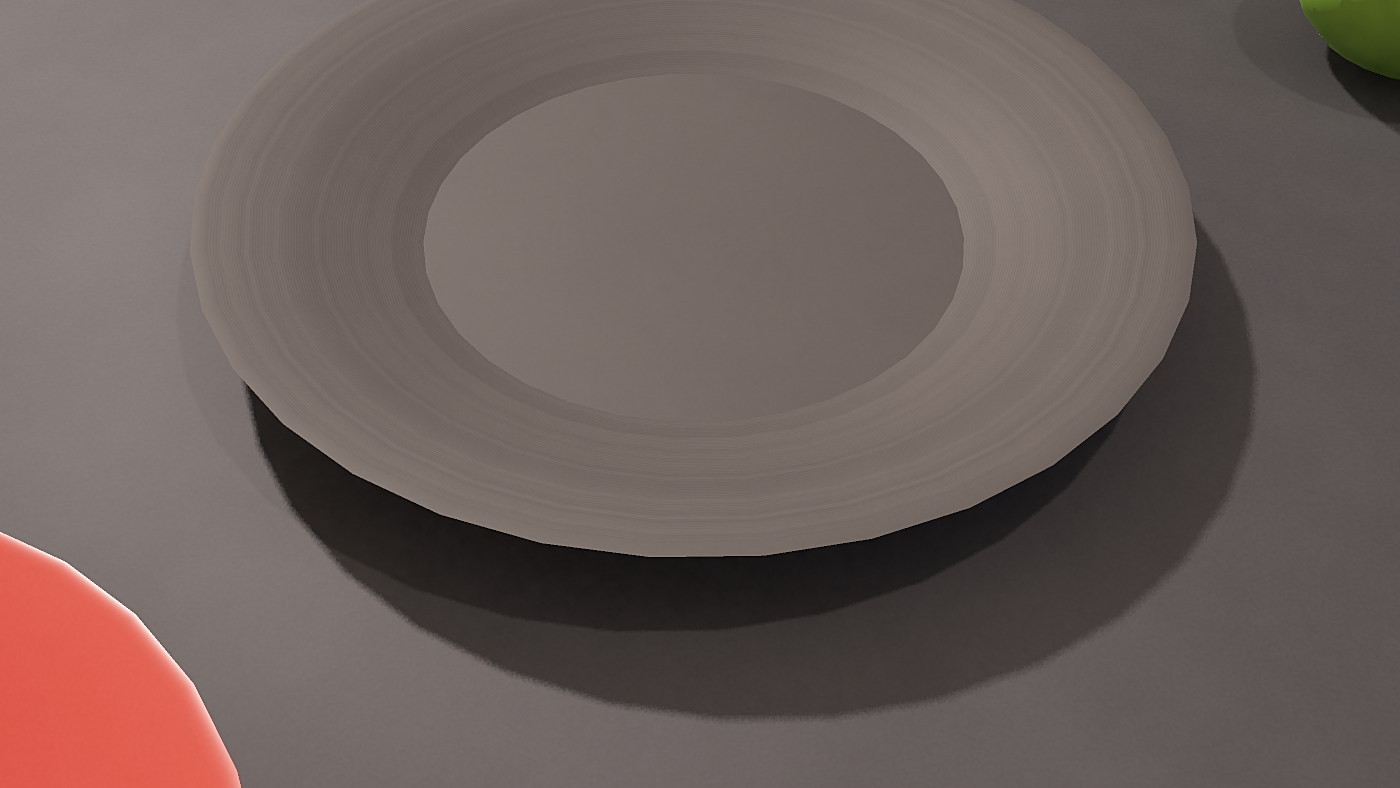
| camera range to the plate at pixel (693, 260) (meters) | 0.294 |
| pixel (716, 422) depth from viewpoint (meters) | 0.262 |
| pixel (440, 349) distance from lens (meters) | 0.271 |
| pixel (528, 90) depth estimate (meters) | 0.334 |
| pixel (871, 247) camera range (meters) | 0.298 |
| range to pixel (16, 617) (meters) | 0.211 |
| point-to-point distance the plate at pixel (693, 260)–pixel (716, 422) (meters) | 0.047 |
